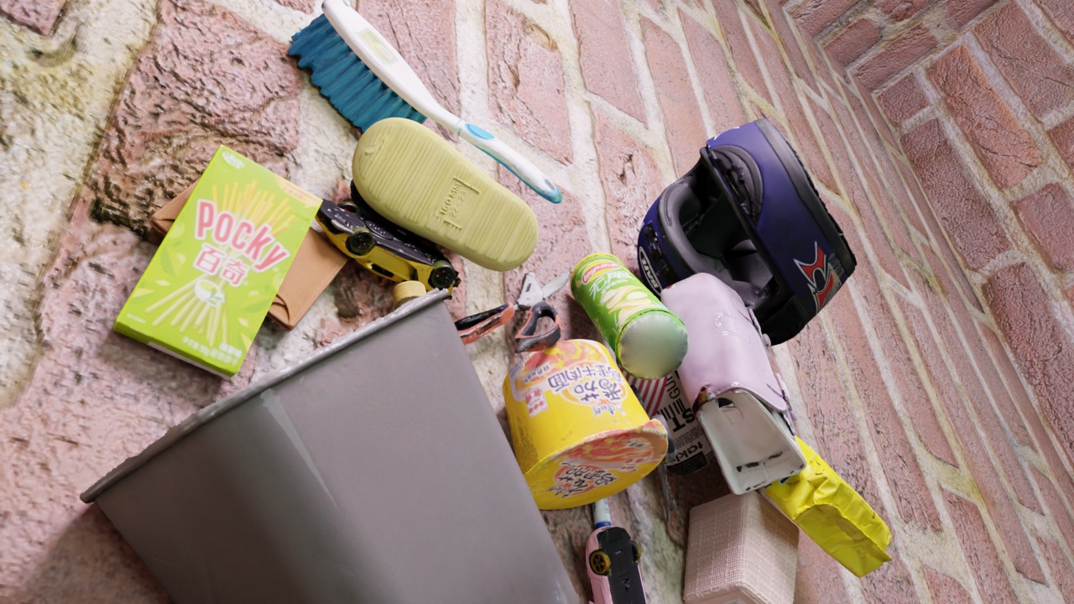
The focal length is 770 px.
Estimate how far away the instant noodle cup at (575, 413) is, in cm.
70.0
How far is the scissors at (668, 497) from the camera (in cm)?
76.0
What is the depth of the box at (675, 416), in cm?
84.6
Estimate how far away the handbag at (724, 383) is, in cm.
81.2
